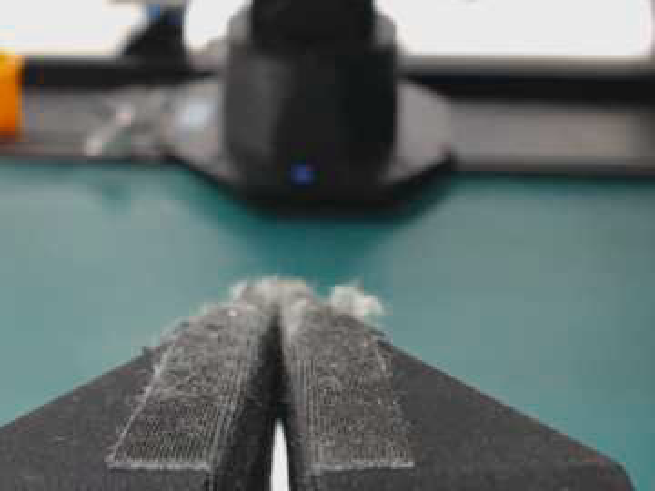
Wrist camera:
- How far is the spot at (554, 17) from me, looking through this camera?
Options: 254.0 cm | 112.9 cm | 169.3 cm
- 112.9 cm
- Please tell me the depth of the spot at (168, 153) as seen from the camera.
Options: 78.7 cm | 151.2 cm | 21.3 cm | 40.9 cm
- 78.7 cm
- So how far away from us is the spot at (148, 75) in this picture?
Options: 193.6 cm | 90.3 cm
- 90.3 cm
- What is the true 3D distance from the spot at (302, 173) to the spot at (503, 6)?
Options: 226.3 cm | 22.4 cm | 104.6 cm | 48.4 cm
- 48.4 cm
